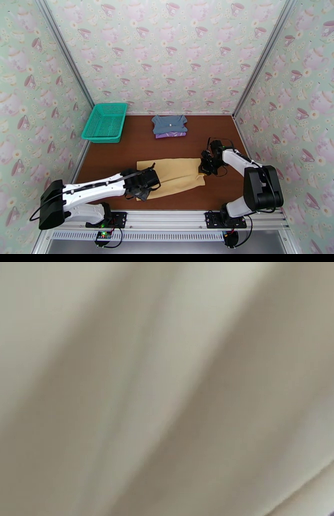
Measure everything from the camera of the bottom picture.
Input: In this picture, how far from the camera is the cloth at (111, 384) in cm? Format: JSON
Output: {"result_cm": 13.8}
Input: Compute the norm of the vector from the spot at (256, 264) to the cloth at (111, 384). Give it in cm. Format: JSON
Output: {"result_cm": 6.6}
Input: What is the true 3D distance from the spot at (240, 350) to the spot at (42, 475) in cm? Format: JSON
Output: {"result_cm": 8.1}
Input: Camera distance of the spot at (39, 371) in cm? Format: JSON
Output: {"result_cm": 13.4}
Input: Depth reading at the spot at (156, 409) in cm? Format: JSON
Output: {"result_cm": 13.9}
